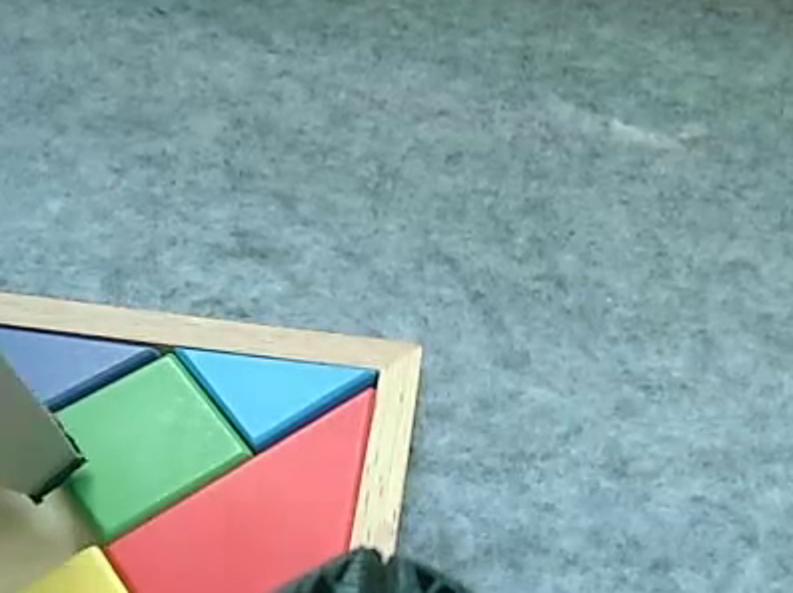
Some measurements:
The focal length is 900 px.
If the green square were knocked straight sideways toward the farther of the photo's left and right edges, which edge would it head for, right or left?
Right
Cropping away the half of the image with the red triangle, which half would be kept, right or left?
Right
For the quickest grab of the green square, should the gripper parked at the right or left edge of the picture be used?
Left
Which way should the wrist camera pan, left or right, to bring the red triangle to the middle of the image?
Left
